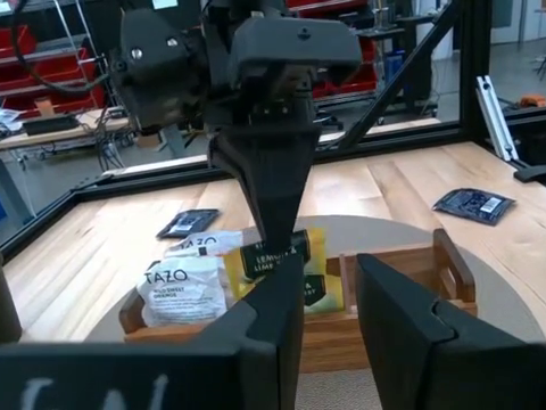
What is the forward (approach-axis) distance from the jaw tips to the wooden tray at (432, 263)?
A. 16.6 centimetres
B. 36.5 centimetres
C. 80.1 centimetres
A
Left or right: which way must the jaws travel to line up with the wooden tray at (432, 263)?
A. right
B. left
A
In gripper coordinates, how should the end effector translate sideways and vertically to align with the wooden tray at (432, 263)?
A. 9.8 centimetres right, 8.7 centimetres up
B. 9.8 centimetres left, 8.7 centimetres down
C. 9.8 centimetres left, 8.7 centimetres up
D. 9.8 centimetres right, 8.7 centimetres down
D
